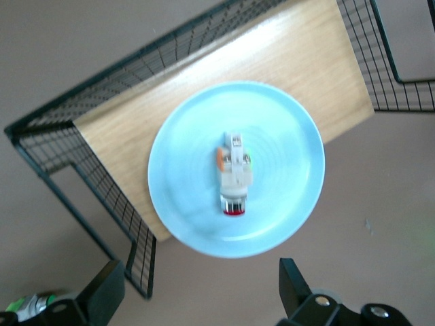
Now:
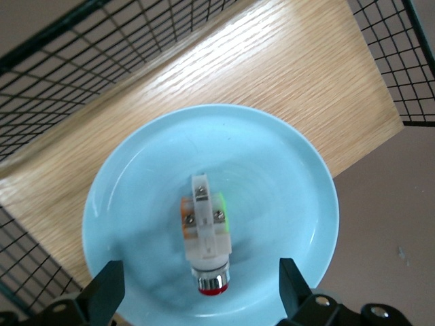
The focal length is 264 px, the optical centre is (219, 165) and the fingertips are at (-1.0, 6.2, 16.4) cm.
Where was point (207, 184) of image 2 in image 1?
[241, 136]
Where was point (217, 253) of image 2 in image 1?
[243, 185]
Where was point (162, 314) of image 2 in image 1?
[194, 234]
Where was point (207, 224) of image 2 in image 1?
[238, 162]
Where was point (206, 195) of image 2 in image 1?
[240, 143]
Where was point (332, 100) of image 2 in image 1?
[326, 88]
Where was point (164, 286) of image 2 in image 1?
[197, 214]
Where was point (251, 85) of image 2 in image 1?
[271, 71]
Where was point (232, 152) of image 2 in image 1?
[254, 118]
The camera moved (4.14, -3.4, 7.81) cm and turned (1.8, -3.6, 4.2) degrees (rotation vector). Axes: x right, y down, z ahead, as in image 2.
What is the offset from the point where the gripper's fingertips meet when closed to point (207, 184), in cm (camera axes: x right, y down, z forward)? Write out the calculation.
In image 1: (241, 136)
Lens distortion: small
Corrected for the turn = (241, 136) rotated by (-1.8, 3.6, -4.2) degrees = (256, 142)
Disparity in x = 256 − 207 = 49 px
Pixels from centre = 256 − 219 = 37 px
Depth = (focal length × move right − pixels from centre × move ahead) ÷ disparity = (264 × 4.14 − 37 × 7.81) ÷ 49 = (1092.96 − 288.97) ÷ 49 = 803.99 ÷ 49 = 16.4 cm
Right of the camera = (x − centre x) × depth ÷ focal length = (207 − 219) × 16.4 ÷ 264 = -0.7 cm
Down from the camera = (y − centre y) × depth ÷ focal length = (184 − 165) × 16.4 ÷ 264 = 1.2 cm
From the fingertips = (right, down, depth) − fingertips = (-0.7, 1.2, 16.4) − (-1.0, 6.2, 16.4) = (0.3, -5.0, 0.0) cm
Would closing now pinch that exact spot? no
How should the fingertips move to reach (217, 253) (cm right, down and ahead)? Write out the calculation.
In image 1: (243, 185)
Lens distortion: small
Corrected for the turn = (243, 185) rotated by (-1.8, 3.6, -4.2) degrees = (262, 191)
Disparity in y = 191 − 253 = -62 px
Pixels from centre = 191 − 165 = 26 px
Depth = (focal length × move down − pixels from centre × move ahead) ÷ disparity = (264 × (-3.4) − 26 × 7.81) ÷ (-62) = (-897.6 − 203.06) ÷ (-62) = -1100.66 ÷ (-62) = 17.8 cm
Right of the camera = (x − centre x) × depth ÷ focal length = (217 − 219) × 17.8 ÷ 264 = -0.1 cm
Down from the camera = (y − centre y) × depth ÷ focal length = (253 − 165) × 17.8 ÷ 264 = 5.9 cm
From the fingertips = (right, down, depth) − fingertips = (-0.1, 5.9, 17.8) − (-1.0, 6.2, 16.4) = (0.9, -0.3, 1.4) cm
Would closing now pinch that exact spot? maybe
